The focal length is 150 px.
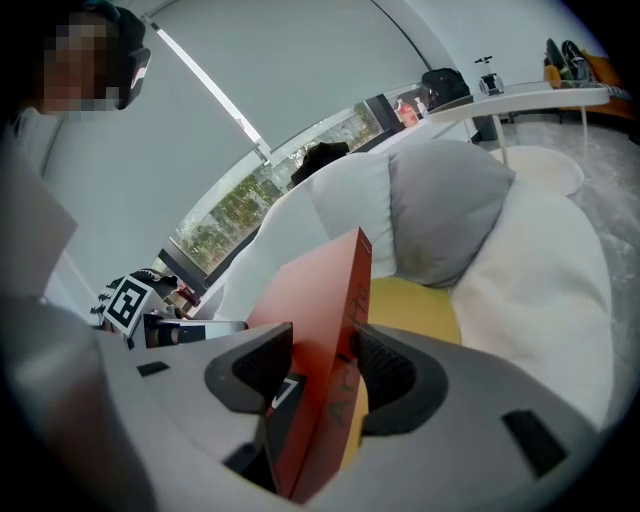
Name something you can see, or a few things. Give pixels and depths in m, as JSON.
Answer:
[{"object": "grey cushion", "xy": [440, 210], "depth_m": 0.210}]

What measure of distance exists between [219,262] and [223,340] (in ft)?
3.294

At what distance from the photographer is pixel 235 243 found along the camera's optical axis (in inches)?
34.58

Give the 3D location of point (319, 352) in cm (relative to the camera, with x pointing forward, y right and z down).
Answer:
(8.9, -0.4, 6.8)

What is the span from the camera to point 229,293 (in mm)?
423

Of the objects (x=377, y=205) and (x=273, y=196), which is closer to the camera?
(x=377, y=205)

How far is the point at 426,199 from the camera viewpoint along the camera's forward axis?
0.744 ft

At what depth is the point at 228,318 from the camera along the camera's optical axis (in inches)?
15.44

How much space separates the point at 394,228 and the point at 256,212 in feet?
2.719

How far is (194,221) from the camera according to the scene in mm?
747

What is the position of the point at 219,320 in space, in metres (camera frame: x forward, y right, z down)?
(0.391, -0.335, 0.220)

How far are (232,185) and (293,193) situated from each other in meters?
0.571

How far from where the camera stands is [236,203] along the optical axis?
0.822 metres

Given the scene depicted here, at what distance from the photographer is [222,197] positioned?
0.774 m

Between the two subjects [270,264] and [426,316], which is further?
[270,264]

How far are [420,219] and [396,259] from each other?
115 millimetres

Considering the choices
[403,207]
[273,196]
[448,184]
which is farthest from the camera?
[273,196]

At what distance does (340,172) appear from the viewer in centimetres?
36.8
